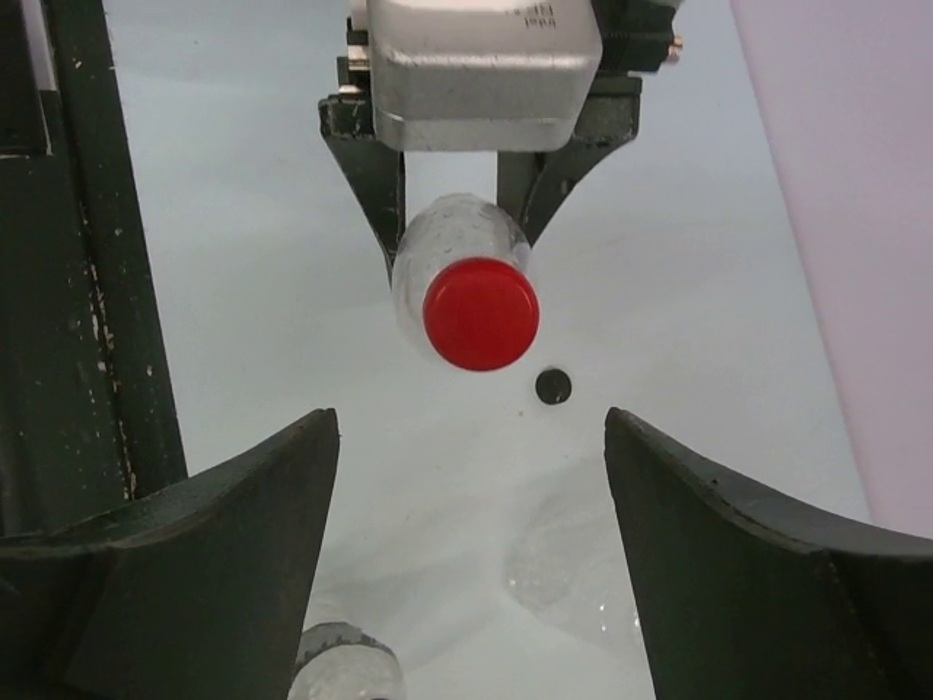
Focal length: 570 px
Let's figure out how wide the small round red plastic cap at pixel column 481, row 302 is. The small round red plastic cap at pixel column 481, row 302: about 3.0 centimeters.
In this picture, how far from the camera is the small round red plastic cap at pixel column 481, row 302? It's roughly 14.7 centimeters from the lens.
